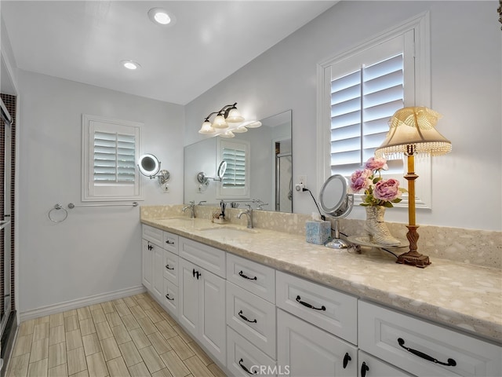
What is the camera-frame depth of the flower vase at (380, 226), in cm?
121.2
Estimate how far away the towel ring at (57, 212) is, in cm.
243.9
